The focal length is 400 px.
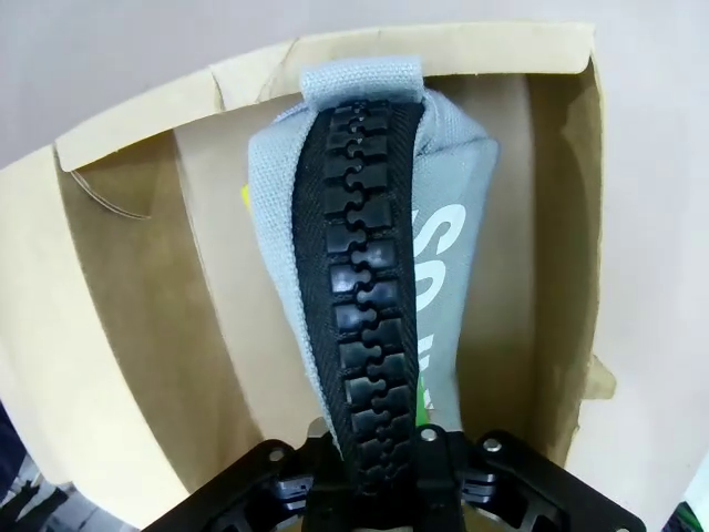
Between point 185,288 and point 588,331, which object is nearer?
point 588,331

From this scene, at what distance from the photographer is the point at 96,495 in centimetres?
21.5

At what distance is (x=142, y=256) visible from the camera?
168mm

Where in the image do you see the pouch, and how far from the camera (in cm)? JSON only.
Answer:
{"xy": [366, 267], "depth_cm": 7.7}

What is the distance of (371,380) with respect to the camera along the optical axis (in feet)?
0.268

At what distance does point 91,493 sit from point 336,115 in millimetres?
304

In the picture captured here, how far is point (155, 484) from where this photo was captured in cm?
18.1

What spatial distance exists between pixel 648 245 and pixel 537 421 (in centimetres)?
11.7

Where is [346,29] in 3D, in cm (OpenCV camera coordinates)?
(-0.4, -11.3, 16.4)

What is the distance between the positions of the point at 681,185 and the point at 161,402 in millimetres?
298

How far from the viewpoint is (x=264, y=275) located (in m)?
0.218

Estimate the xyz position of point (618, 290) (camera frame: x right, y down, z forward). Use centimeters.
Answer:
(15.1, 1.1, 19.6)

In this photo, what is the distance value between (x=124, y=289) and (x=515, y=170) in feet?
0.622

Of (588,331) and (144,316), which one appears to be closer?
(588,331)

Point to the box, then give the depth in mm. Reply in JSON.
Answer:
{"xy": [134, 334], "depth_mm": 161}

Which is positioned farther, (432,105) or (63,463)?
(63,463)

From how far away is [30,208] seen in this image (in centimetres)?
12.6

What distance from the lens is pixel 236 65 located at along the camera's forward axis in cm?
10.0

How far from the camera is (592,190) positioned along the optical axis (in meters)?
0.109
